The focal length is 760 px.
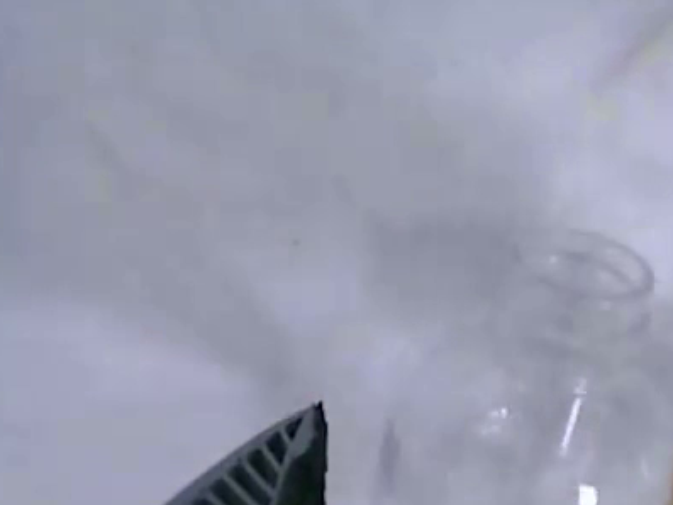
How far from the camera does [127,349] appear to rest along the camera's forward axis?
13.2 cm

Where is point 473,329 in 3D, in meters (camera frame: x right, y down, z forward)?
(0.023, 0.013, 0.124)

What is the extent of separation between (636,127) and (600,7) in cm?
1.8

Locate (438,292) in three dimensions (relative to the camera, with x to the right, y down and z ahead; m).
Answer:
(0.016, 0.006, 0.122)

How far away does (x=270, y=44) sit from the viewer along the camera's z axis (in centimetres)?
10.9

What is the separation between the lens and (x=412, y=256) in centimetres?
12.0

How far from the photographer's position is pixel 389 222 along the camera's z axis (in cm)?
11.8

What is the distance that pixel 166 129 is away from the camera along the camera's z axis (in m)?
0.12

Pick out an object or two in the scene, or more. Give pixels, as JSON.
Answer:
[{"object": "uncapped clear bottle", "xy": [582, 266]}]

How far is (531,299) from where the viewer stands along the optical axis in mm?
121

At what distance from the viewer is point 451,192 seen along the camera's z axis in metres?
0.12

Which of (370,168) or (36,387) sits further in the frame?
(36,387)

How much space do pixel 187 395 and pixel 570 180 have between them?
0.243 feet

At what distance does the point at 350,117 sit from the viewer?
112 mm

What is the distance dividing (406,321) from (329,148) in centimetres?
3.1

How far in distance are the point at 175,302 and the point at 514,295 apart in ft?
0.18
